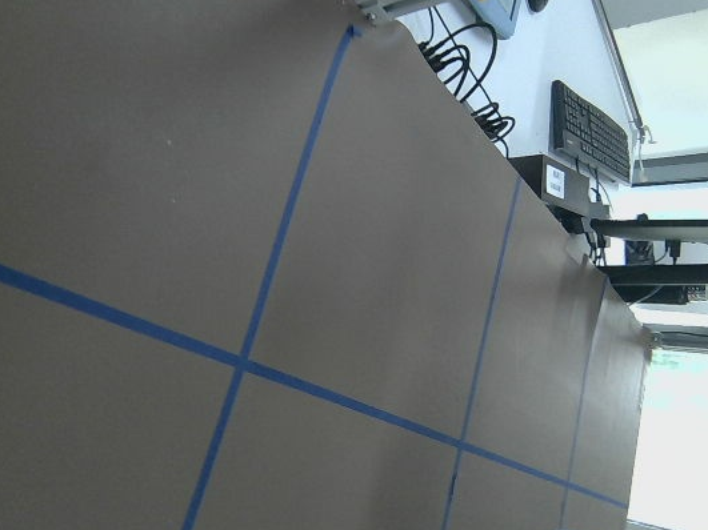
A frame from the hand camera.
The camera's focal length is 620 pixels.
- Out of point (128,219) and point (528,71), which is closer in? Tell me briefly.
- Of the two, point (128,219) and point (528,71), the one nearest the camera is point (128,219).
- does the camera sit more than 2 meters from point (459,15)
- no
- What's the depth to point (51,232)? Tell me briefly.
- The estimated depth of point (51,232) from the camera is 0.395 meters.
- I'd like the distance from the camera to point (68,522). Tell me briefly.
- The distance from the camera to point (68,522) is 0.404 meters.
